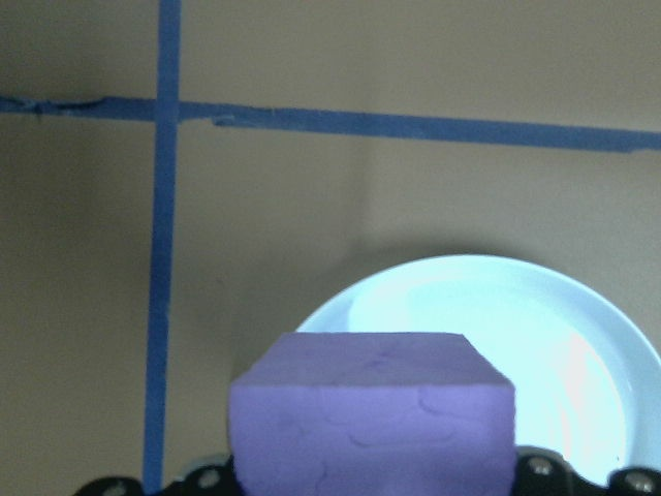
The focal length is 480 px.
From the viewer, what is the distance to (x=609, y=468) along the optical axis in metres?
0.218

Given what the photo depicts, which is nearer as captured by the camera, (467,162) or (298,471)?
(298,471)

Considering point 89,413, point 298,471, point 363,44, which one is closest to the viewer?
point 298,471

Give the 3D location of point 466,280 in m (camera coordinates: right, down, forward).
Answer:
(0.058, 0.015, 0.210)

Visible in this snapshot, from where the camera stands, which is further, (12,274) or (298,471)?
(12,274)

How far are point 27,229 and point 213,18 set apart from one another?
12.9 cm

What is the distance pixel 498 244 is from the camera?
21.3 centimetres

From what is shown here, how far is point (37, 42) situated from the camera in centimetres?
21.3

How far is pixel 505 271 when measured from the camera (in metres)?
0.205

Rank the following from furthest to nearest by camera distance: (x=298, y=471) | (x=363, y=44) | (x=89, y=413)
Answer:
(x=89, y=413) → (x=363, y=44) → (x=298, y=471)

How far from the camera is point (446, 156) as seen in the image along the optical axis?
21.0cm

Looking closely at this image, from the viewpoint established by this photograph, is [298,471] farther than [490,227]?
No

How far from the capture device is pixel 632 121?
0.671 ft

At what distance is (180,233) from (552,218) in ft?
0.547

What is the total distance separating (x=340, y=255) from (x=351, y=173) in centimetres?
3.7

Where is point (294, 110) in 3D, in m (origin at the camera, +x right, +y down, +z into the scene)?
(-0.018, -0.060, 0.211)

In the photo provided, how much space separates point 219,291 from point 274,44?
0.370ft

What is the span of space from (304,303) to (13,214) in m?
0.141

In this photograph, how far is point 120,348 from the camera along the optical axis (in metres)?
0.226

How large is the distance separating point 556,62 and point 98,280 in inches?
8.91

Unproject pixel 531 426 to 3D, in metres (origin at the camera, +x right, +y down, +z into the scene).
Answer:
(0.090, 0.082, 0.218)

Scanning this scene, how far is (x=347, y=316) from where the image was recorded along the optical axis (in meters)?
0.214

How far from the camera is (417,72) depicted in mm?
207
